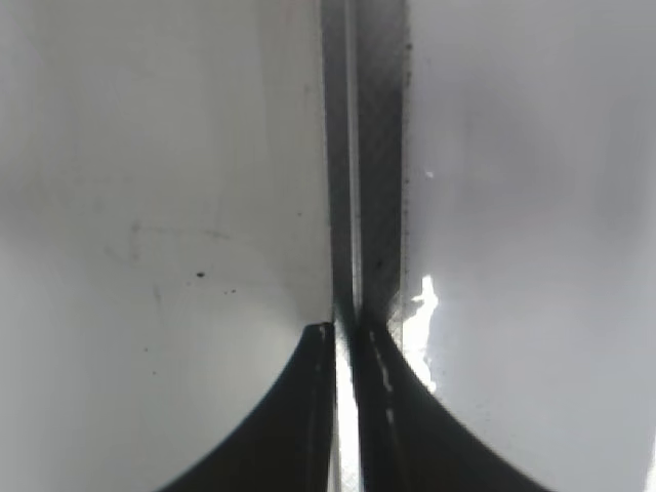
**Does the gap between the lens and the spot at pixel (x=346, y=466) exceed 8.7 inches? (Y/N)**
N.

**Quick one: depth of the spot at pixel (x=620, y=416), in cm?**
~13.2 centimeters.

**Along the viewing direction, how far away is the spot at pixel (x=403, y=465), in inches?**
~2.6 inches.

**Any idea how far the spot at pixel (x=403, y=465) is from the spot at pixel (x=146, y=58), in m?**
~0.089 meters.

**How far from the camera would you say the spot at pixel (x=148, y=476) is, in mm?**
~148 millimeters.

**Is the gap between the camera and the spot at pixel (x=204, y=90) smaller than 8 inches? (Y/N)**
Y.

